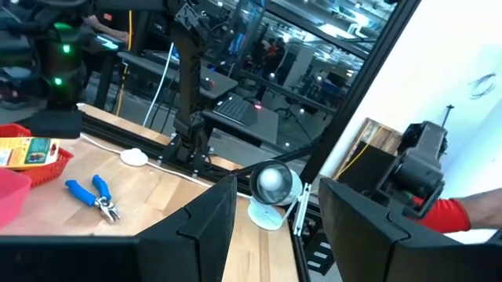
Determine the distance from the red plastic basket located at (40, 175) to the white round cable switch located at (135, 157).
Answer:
~233 mm
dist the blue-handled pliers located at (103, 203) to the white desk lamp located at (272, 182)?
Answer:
~376 mm
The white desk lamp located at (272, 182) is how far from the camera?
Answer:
~646 mm
